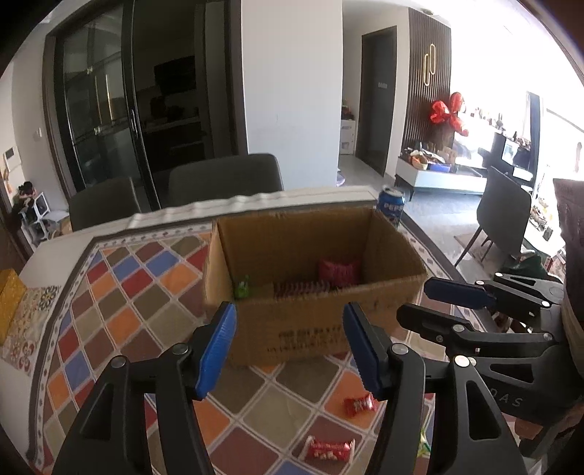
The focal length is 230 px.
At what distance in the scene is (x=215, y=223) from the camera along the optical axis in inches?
11.01

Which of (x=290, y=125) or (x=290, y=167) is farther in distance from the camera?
(x=290, y=167)

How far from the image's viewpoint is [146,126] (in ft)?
8.16

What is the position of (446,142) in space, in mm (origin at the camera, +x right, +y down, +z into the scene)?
(1872, -1257, 1961)

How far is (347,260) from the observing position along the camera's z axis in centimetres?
36.6

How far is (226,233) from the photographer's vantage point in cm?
30.1

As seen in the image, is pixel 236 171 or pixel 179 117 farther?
pixel 179 117

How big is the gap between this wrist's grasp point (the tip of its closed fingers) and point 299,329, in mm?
101

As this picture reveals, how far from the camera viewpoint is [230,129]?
1262mm

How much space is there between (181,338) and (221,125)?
140.1 cm

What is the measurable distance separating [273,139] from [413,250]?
1.25 m

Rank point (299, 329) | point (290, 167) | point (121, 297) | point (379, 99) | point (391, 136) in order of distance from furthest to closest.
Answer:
1. point (379, 99)
2. point (391, 136)
3. point (290, 167)
4. point (121, 297)
5. point (299, 329)

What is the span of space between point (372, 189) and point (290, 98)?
0.83 m

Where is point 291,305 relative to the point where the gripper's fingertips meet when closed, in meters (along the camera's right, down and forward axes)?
(0.002, 0.014, 0.058)

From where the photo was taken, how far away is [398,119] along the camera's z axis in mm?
2045

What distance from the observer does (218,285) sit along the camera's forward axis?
0.25m

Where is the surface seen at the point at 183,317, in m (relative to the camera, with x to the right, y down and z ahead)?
(-0.179, 0.117, 0.340)

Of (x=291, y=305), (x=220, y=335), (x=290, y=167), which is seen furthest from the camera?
(x=290, y=167)

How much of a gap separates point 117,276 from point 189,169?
39.7cm

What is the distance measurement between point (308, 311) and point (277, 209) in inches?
17.27

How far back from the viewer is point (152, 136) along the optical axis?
2528mm

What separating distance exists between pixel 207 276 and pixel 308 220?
0.16 metres

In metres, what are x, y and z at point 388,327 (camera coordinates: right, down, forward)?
(0.126, 0.100, 0.254)

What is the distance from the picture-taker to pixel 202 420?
0.21 m

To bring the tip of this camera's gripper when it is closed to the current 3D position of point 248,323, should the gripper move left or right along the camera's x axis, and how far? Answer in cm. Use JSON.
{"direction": "left", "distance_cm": 3.8}

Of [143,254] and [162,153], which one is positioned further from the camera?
[162,153]

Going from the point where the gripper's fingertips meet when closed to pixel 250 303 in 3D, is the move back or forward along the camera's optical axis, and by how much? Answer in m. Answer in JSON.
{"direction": "forward", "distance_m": 0.052}
